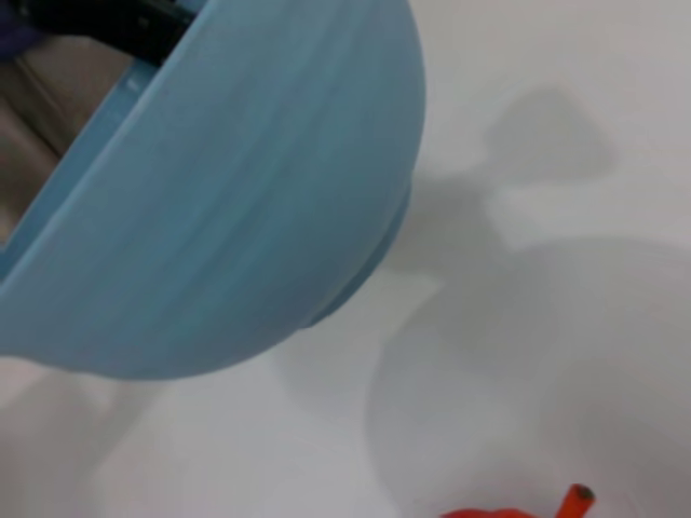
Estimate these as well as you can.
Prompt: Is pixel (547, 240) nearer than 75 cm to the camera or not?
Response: Yes.

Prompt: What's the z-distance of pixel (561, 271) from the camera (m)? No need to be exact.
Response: 0.28

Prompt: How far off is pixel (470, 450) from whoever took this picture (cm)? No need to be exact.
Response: 24

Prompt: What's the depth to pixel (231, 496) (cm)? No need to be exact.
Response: 28

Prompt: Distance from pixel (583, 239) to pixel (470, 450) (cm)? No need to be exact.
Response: 11

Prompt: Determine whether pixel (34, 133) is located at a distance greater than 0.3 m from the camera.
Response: Yes.

